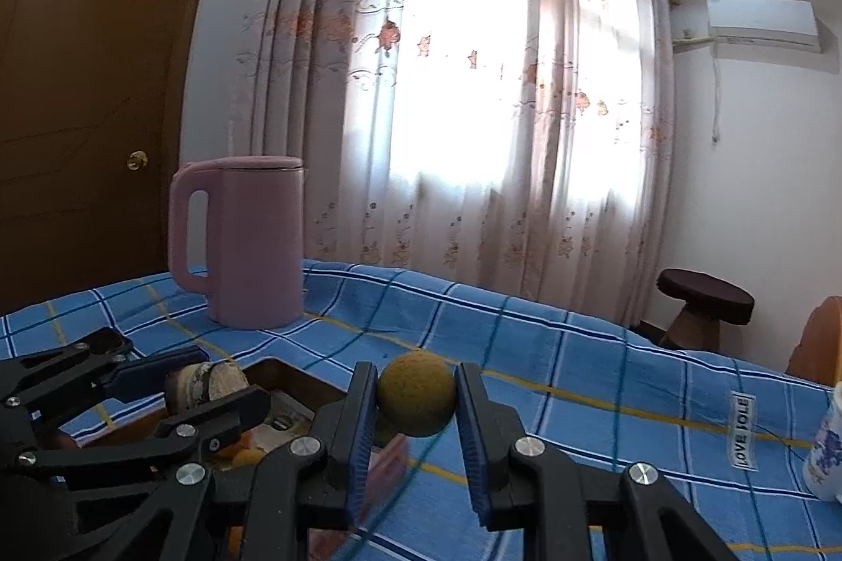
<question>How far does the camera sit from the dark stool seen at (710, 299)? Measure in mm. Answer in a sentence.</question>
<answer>The dark stool seen at (710, 299) has a depth from the camera of 1456 mm.</answer>
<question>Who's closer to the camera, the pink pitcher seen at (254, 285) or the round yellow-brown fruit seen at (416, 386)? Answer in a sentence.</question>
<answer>Of the round yellow-brown fruit seen at (416, 386) and the pink pitcher seen at (254, 285), the one nearer the lens is the round yellow-brown fruit.</answer>
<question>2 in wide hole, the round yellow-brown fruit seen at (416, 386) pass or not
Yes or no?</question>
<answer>Yes</answer>
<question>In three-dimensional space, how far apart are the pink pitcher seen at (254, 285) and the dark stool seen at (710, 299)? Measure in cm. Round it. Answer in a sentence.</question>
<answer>The real-world distance between the pink pitcher seen at (254, 285) and the dark stool seen at (710, 299) is approximately 195 cm.</answer>
